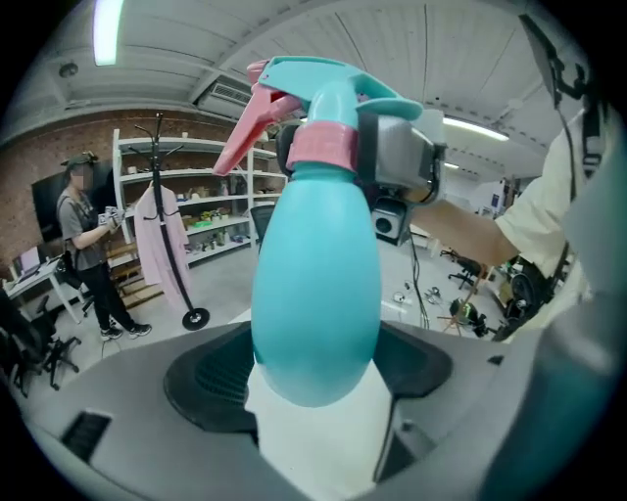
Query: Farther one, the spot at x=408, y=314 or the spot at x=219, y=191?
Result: the spot at x=219, y=191
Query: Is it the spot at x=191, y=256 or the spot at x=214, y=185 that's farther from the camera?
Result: the spot at x=214, y=185
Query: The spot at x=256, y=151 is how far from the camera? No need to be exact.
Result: 2.4 m
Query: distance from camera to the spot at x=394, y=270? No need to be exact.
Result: 2.6 m
